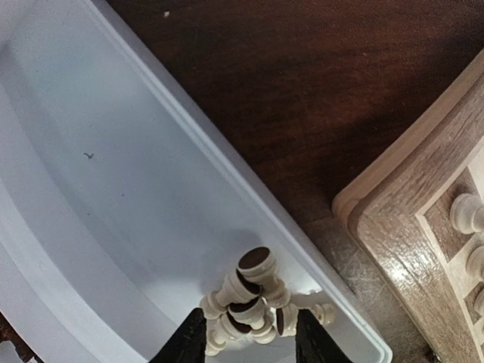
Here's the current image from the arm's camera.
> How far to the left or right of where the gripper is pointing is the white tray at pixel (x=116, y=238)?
6.5 cm to the left
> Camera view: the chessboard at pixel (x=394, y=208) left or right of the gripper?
right
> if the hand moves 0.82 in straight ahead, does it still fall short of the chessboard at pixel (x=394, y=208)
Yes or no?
no
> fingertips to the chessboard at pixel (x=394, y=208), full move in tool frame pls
5.2 cm to the right, 4.6 cm up and 1.0 cm forward
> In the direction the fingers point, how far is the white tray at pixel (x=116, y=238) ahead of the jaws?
approx. 2.7 cm
